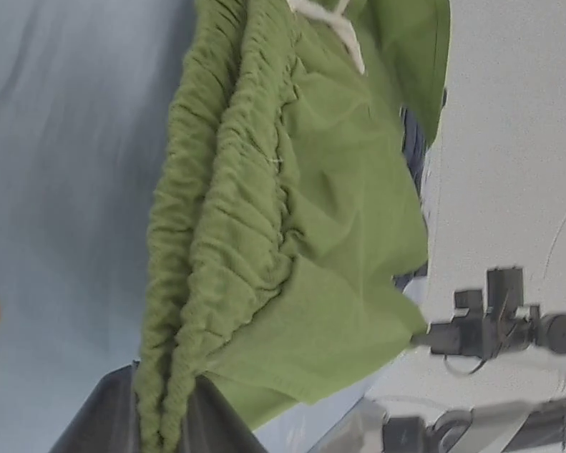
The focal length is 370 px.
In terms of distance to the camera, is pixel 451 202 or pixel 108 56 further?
pixel 451 202

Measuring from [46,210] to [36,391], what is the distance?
5.6cm

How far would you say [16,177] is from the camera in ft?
0.257

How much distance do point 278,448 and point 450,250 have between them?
0.845 m

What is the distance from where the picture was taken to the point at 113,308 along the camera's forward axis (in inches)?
4.55

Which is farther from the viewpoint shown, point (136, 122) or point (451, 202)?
point (451, 202)

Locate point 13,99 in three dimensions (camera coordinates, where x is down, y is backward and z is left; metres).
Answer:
(-0.032, -0.074, 0.067)

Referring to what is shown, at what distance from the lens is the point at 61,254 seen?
0.309 ft

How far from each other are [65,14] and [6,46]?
2.3 centimetres

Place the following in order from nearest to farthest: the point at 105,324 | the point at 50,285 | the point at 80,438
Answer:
the point at 80,438, the point at 50,285, the point at 105,324

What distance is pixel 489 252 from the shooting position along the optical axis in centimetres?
95.7

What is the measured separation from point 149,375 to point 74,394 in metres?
0.051

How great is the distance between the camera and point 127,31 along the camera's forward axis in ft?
0.347

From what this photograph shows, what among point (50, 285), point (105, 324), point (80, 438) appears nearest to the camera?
point (80, 438)

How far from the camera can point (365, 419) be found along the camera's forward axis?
1.833 feet

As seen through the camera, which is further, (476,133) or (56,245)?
(476,133)

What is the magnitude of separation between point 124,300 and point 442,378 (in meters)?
0.987

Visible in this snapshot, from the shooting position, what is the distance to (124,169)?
0.370ft

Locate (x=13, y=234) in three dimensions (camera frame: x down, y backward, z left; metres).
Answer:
(0.004, -0.080, 0.068)

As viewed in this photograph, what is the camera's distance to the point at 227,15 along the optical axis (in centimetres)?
12.2

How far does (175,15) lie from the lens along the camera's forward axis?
0.415 ft

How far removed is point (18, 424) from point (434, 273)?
104.4 centimetres

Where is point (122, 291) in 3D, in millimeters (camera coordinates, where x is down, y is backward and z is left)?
(23, -118, 53)
